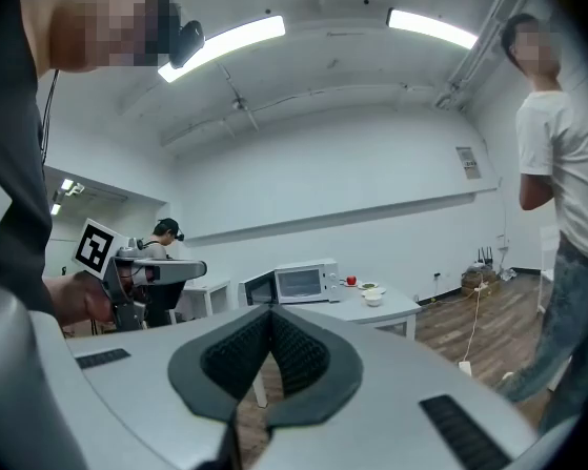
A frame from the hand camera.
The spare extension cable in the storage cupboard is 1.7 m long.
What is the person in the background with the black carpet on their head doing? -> The person in the background has a black cap on their head, not a carpet, and seems to be looking down.
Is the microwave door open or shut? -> Open
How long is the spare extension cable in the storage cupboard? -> The spare extension cable is 1.7 m long.
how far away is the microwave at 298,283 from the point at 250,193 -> 5.1 feet
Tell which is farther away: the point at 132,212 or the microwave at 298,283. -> the point at 132,212
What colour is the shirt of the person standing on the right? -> White
